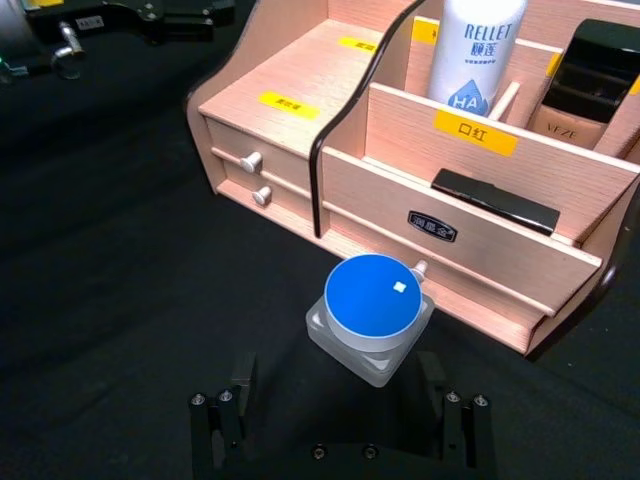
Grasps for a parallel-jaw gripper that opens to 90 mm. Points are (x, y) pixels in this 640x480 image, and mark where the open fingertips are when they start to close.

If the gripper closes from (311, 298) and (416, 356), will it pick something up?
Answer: Yes

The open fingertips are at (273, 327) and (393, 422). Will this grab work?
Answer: No

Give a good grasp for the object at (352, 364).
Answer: [[317, 284], [425, 357]]

